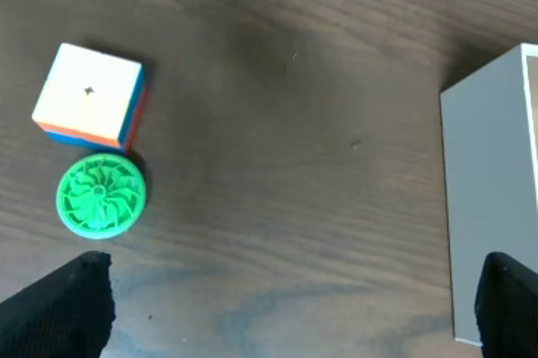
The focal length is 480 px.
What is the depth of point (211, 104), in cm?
34.7
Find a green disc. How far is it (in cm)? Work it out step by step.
Pixel: (100, 191)
Edges: (57, 196), (145, 196)
Span in the image = 145 - 57 = 88 px
True span: about 5.1 cm
Depth = focal length * true span / span in the image = 480 * 5.1 / 88 = 27.8 cm
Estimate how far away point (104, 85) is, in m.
0.282
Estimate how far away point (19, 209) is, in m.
0.298
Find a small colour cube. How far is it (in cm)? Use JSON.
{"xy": [87, 109], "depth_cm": 27.7}
